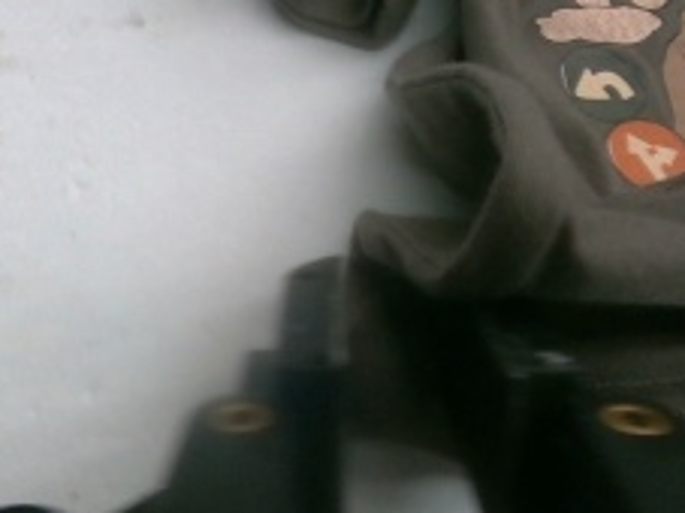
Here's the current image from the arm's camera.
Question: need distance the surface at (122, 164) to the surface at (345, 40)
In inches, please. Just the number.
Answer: 2.4

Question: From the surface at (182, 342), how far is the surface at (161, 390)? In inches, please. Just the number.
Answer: 0.4

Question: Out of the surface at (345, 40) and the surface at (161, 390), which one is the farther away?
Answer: surface at (345, 40)

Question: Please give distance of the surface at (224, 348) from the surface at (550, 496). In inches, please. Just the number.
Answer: 2.2

